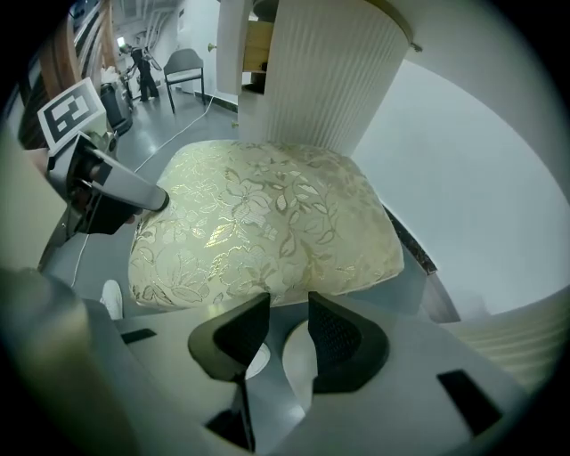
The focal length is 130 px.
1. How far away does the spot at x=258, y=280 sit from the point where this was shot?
It's about 11.2 cm away.
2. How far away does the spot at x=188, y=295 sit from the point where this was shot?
It's about 8.4 cm away.
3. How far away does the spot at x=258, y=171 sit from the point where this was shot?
It's about 15.1 cm away.
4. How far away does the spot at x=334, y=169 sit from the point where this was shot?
It's about 18.1 cm away.
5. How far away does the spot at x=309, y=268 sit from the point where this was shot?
It's about 10.9 cm away.
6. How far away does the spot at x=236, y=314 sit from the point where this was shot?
It's about 6.5 cm away.
